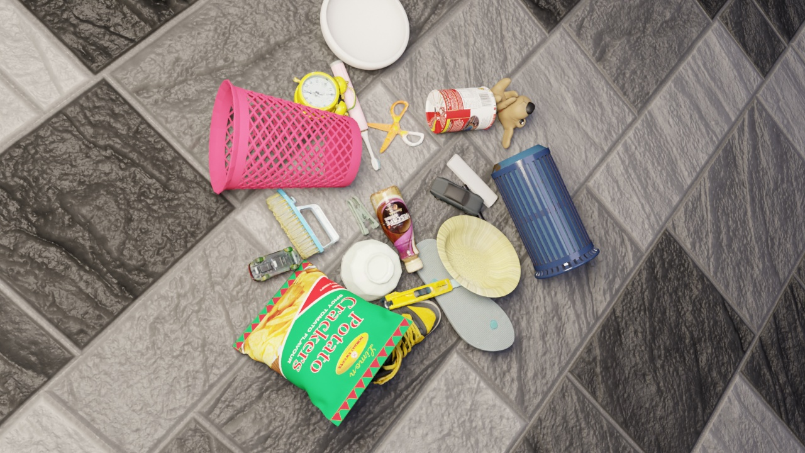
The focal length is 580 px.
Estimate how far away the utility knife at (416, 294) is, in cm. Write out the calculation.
Opposite edges: (382, 304), (458, 283)
True size across the line of sight ≈ 15.0 cm
Apparent size = sqrt((458 - 382)^2 + (304 - 283)^2) = 79 px
Depth = focal length * true size / apparent size = 580 * 15.0 / 79 = 110.1 cm
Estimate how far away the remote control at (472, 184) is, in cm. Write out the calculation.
Opposite edges: (450, 158), (494, 203)
True size across the line of sight ≈ 13.0 cm
Apparent size = sqrt((494 - 450)^2 + (203 - 158)^2) = 63 px
Depth = focal length * true size / apparent size = 580 * 13.0 / 63 = 119.7 cm
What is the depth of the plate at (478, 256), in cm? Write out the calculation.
Opposite edges: (438, 256), (517, 256)
True size across the line of sight ≈ 15.5 cm
Apparent size = 517 - 438 = 79 px
Depth = focal length * true size / apparent size = 580 * 15.5 / 79 = 113.8 cm
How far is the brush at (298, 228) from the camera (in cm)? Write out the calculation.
Opposite edges: (280, 189), (322, 252)
True size across the line of sight ≈ 13.6 cm
Apparent size = sqrt((322 - 280)^2 + (252 - 189)^2) = 76 px
Depth = focal length * true size / apparent size = 580 * 13.6 / 76 = 103.8 cm
